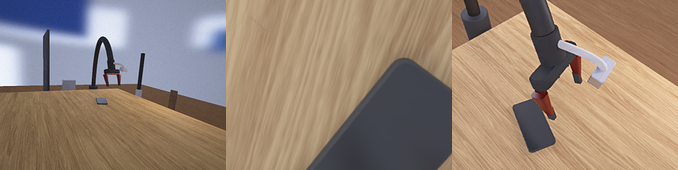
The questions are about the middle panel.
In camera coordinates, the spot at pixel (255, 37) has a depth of 22 cm.
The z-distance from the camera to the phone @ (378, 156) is 24 cm.
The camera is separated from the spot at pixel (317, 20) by 22 cm.
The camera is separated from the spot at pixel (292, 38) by 22 cm.
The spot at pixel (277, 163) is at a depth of 25 cm.
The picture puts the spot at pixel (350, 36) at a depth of 23 cm.
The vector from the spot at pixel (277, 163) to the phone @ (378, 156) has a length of 7 cm.
